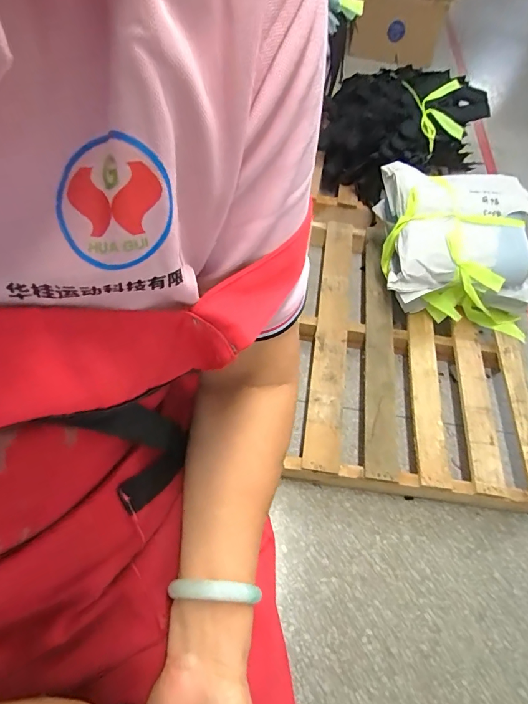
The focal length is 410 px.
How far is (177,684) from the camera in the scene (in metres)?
0.270

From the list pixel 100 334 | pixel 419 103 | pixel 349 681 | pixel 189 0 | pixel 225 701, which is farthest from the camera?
pixel 419 103

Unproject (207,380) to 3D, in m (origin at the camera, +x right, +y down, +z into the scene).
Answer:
(-0.047, 0.025, 0.340)

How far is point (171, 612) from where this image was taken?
299 millimetres

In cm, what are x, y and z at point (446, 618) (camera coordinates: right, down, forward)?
(42.6, 62.7, 91.1)

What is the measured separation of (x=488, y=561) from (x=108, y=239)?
1201mm

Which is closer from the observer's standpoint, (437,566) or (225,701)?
(225,701)

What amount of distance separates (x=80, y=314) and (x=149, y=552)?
8.36 inches

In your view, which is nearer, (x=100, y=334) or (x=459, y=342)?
(x=100, y=334)

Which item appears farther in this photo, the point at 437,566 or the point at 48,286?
the point at 437,566

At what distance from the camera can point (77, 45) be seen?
14.1cm

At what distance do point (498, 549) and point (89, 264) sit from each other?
1.222 metres

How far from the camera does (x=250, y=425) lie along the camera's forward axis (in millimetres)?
313

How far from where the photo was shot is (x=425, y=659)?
86.0cm

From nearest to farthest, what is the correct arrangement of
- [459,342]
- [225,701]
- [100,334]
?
[100,334]
[225,701]
[459,342]

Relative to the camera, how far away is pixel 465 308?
128.9 cm

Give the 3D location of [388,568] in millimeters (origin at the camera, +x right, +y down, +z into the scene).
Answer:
(305, 534, 966)

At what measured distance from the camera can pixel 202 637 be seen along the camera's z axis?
0.921 ft

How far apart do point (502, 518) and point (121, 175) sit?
1.257 meters

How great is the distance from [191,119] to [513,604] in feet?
4.034

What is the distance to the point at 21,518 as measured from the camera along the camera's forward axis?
0.236m

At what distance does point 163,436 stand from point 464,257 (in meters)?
1.124

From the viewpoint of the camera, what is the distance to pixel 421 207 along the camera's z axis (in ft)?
4.118
